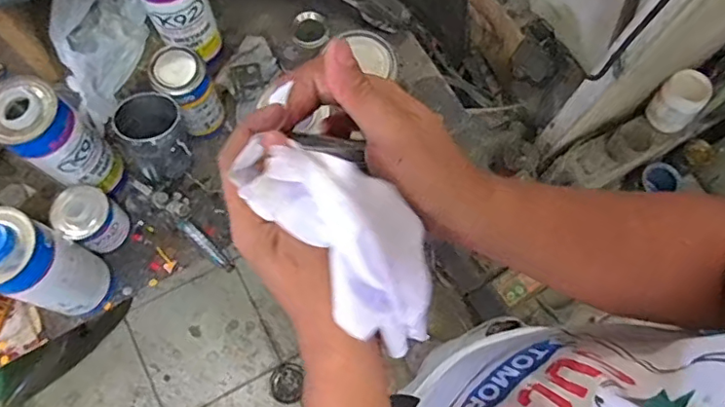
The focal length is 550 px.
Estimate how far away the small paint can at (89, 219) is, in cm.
71.2
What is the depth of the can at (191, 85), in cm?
75.3
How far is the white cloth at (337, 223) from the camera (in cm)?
27.3
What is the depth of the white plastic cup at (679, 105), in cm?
133.7
